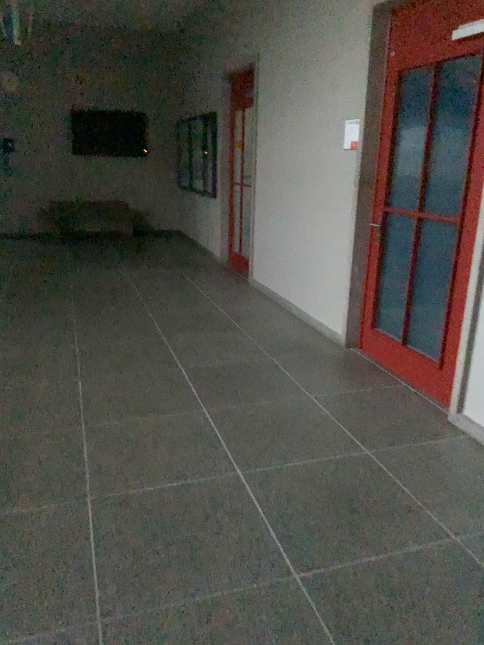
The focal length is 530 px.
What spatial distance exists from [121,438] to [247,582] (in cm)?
116

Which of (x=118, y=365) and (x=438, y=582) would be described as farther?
(x=118, y=365)

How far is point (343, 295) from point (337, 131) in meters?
1.25

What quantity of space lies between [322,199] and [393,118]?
0.97m

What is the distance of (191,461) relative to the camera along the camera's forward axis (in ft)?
8.59

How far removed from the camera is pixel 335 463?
103 inches

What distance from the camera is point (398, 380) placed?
3.62 m

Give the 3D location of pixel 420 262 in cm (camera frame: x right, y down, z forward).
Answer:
(114, -34, 338)

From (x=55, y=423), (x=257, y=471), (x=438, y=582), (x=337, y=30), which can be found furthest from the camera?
(x=337, y=30)

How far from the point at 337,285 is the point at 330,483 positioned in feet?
6.88

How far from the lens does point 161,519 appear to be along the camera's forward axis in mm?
2199

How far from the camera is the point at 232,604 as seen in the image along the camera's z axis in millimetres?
1787

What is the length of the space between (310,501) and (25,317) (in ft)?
10.9

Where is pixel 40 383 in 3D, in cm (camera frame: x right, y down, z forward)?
(-129, 43, 344)

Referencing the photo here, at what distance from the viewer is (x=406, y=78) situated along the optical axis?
11.2 feet

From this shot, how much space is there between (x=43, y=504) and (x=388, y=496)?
150 cm

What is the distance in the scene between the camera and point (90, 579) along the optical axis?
1879 millimetres

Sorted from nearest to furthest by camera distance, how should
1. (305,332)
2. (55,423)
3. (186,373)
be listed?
(55,423)
(186,373)
(305,332)

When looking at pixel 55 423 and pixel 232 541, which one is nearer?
pixel 232 541

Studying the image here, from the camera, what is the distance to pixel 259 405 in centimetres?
321

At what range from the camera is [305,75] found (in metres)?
4.59

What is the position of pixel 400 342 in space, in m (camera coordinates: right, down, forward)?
(1.09, 0.19, 3.64)

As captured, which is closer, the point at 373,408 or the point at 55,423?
the point at 55,423
